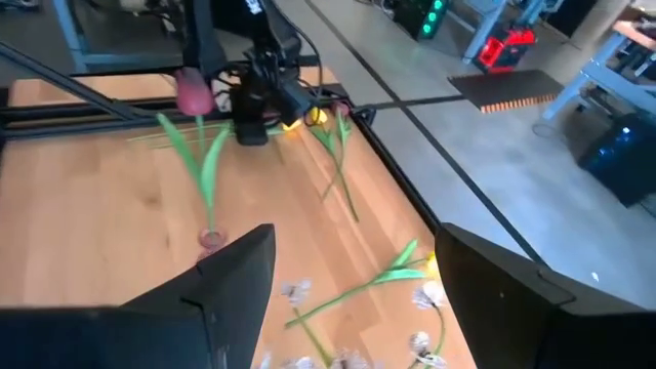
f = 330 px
<question>The length of the dark red tulip at pixel (195, 97) is what?</question>
<answer>Somewhere around 9.7 centimeters.</answer>
<question>What's the minimum gripper opening that fits around the dark red tulip at pixel (195, 97)?</question>
<answer>Roughly 6.8 centimeters.</answer>
<question>Estimate the real-world distance between the green stem at pixel (322, 352) and the dark red tulip at pixel (195, 97).</question>
<answer>approx 53.3 centimeters</answer>
<question>How far away does the dark red tulip at pixel (195, 97) sit from the point where this was shot?</question>
<answer>I'd estimate 67.8 centimeters.</answer>
<question>Looking at this photo, what's the depth of the green stem at pixel (322, 352)?</question>
<answer>Its depth is about 49.4 centimeters.</answer>
